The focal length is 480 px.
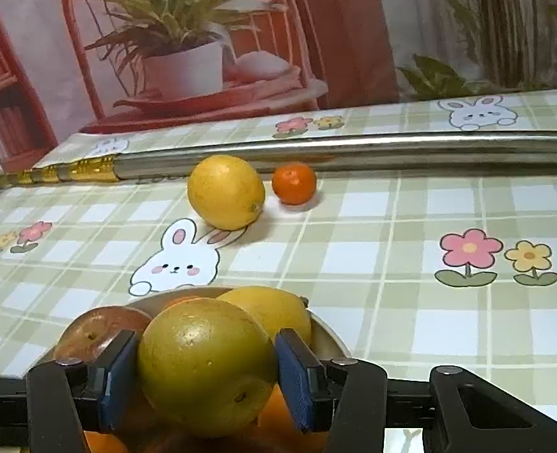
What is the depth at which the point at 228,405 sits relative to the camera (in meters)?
0.124

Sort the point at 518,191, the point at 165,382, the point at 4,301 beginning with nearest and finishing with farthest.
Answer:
the point at 165,382 → the point at 518,191 → the point at 4,301

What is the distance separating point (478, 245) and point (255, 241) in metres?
0.161

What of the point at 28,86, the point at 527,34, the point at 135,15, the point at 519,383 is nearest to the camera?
the point at 519,383

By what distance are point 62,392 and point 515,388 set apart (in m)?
0.203

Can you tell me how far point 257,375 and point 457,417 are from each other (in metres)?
0.066

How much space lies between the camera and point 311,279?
30.6cm

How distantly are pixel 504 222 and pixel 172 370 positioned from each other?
0.259 m

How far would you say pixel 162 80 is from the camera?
2.514 ft

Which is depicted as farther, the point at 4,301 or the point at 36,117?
the point at 36,117

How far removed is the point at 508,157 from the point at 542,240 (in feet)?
0.281

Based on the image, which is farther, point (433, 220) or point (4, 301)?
point (4, 301)

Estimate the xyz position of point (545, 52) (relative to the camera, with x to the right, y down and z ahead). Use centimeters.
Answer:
(40.4, -25.1, 59.5)

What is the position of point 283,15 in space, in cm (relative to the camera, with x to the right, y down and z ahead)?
(1.5, -31.6, 66.8)

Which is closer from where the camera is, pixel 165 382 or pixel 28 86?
pixel 165 382

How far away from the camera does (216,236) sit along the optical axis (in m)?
0.373

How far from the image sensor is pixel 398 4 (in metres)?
0.624

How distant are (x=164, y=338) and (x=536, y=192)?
299mm

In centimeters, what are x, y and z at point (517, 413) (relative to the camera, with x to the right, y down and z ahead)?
(4.5, 3.4, 7.5)

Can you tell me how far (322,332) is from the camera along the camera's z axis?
225mm

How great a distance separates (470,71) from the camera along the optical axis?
2.144 feet

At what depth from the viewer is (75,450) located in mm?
62

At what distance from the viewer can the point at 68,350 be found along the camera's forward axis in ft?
0.678
